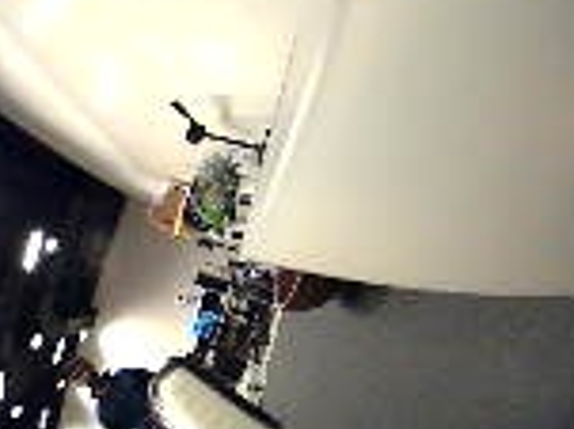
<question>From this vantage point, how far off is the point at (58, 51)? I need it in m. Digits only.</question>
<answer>0.901</answer>
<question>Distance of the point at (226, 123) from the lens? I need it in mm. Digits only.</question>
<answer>1302</answer>
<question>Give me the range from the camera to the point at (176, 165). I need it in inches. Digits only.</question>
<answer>88.8</answer>
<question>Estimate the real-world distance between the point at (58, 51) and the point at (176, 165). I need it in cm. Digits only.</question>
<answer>139.1</answer>
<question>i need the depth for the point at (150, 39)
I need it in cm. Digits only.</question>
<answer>77.4</answer>
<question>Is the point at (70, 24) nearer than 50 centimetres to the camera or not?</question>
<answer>Nope</answer>
